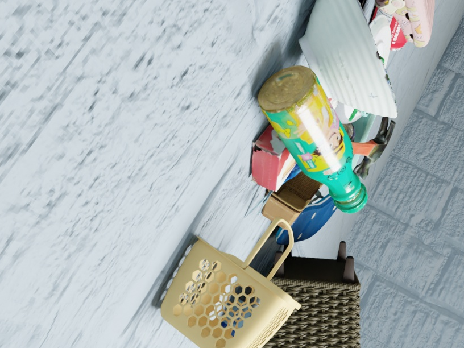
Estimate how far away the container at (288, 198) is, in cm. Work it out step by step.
Edge pixels: (306, 175), (270, 221)
True size parallel to the image plane: about 9.2 cm
Apparent size = sqrt((306 - 270)^2 + (221 - 175)^2) = 58 px
Focal length: about 520 px
Depth = focal length * true size / apparent size = 520 * 9.2 / 58 = 82.5 cm
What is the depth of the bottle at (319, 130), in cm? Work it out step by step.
Edge pixels: (277, 72), (356, 212)
True size parallel to the image plane: about 18.8 cm
Apparent size = sqrt((356 - 277)^2 + (212 - 72)^2) = 161 px
Depth = focal length * true size / apparent size = 520 * 18.8 / 161 = 60.7 cm
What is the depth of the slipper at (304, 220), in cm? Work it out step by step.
Edge pixels: (276, 243), (332, 198)
True size parallel to the image plane: about 14.2 cm
Apparent size = sqrt((332 - 276)^2 + (243 - 198)^2) = 72 px
Depth = focal length * true size / apparent size = 520 * 14.2 / 72 = 102.6 cm
